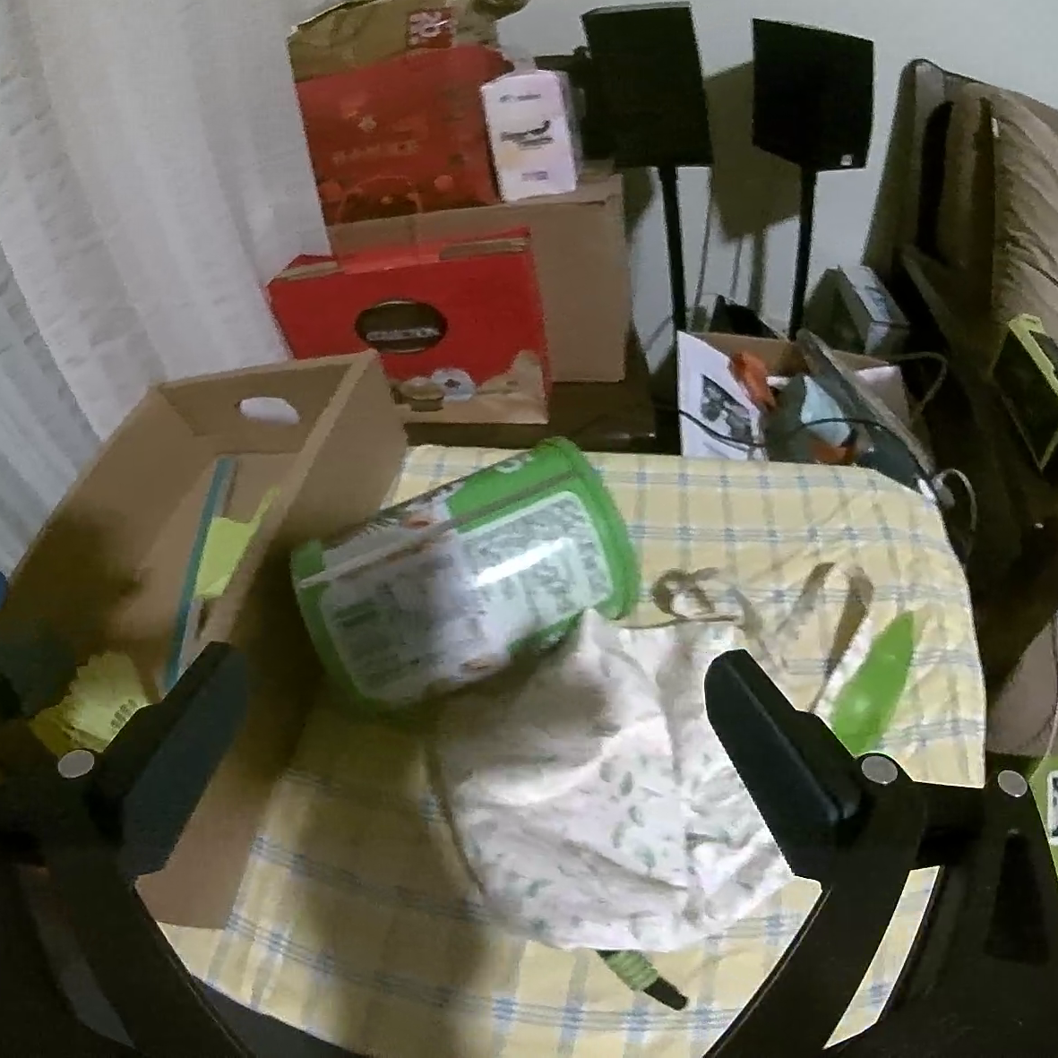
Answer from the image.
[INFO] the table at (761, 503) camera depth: 13.2 inches.
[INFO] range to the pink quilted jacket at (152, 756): Pink quilted jacket not visible.
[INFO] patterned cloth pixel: (607, 781)
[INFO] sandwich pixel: Not in frame.
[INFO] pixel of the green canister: (466, 575)
